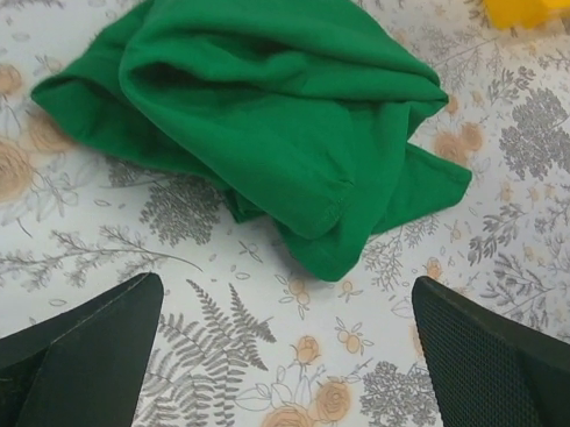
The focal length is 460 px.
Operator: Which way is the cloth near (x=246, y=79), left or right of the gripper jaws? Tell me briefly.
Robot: Left, no doubt.
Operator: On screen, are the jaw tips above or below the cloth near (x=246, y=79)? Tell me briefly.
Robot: The jaw tips appear below the cloth near (x=246, y=79) in the image.
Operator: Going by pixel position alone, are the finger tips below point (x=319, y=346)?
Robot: No.
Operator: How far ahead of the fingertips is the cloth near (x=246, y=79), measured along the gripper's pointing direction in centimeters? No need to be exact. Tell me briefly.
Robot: Still 14 centimetres.
